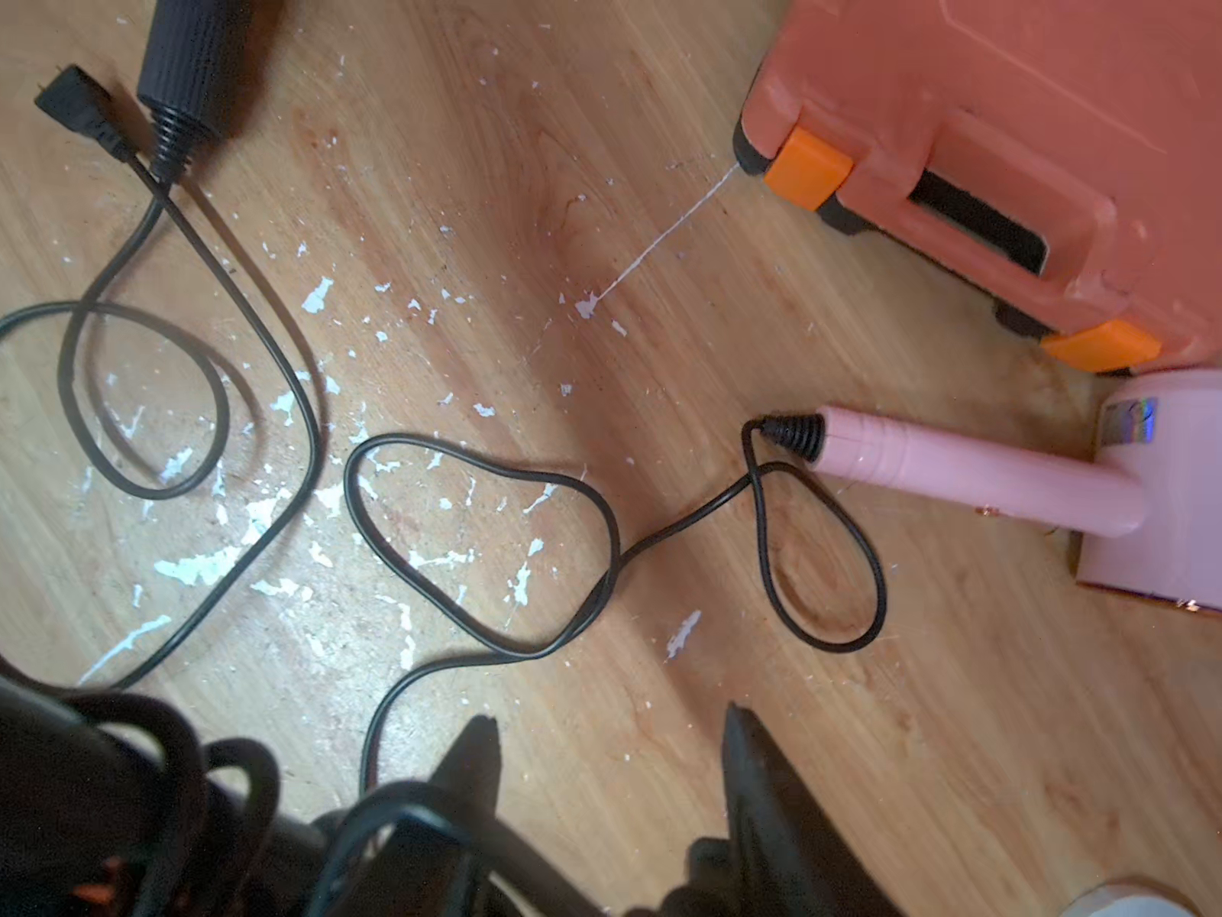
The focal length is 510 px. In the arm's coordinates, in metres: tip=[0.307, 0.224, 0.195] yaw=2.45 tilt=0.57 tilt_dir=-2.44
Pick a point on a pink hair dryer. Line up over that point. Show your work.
Pink hair dryer: at (1181, 501)
Where the gripper would land: (578, 583)
Error right in the image ≈ 0.292 m
Error up in the image ≈ 0.042 m
Image right, in the arm's axes = (cos(yaw), sin(yaw)) = (cos(2.45), sin(2.45)) = (-0.770, 0.638)
Image up, in the arm's axes = (-sin(yaw), cos(yaw)) = (-0.638, -0.770)
Move = error right · image right + error up · image up = 0.292 · (-0.770, 0.638) + 0.042 · (-0.638, -0.770) = (-0.252, 0.154) m
Target = tip + move = (0.307, 0.224) + (-0.252, 0.154) = (0.055, 0.378) m
Length of the move = √((-0.252)² + 0.154²) = 0.295 m
Lined up before moving (within 0.02 m)? 0.295 ≥ 0.02, so no
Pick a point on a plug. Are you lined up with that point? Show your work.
Plug: at (72, 100)
Where the gripper would land: (578, 583)
Error right in the image ≈ -0.247 m
Error up in the image ≈ 0.217 m
Image right, in the arm's axes = (cos(yaw), sin(yaw)) = (cos(2.45), sin(2.45)) = (-0.770, 0.638)
Image up, in the arm's axes = (-sin(yaw), cos(yaw)) = (-0.638, -0.770)
Move = error right · image right + error up · image up = -0.247 · (-0.770, 0.638) + 0.217 · (-0.638, -0.770) = (0.052, -0.325) m
Target = tip + move = (0.307, 0.224) + (0.052, -0.325) = (0.359, -0.101) m
Length of the move = √(0.052² + (-0.325)²) = 0.329 m
Lined up (within 0.02 m)? 0.329 ≥ 0.02, so no
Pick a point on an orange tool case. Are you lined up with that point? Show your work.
Orange tool case: at (1059, 141)
Where the gripper would land: (578, 583)
Error right in the image ≈ 0.233 m
Error up in the image ≈ 0.207 m
Image right, in the arm's axes = (cos(yaw), sin(yaw)) = (cos(2.45), sin(2.45)) = (-0.770, 0.638)
Image up, in the arm's axes = (-sin(yaw), cos(yaw)) = (-0.638, -0.770)
Move = error right · image right + error up · image up = 0.233 · (-0.770, 0.638) + 0.207 · (-0.638, -0.770) = (-0.311, -0.011) m
Target = tip + move = (0.307, 0.224) + (-0.311, -0.011) = (-0.004, 0.213) m
Length of the move = √((-0.311)² + (-0.011)²) = 0.311 m
Lined up (within 0.02 m)? 0.311 ≥ 0.02, so no
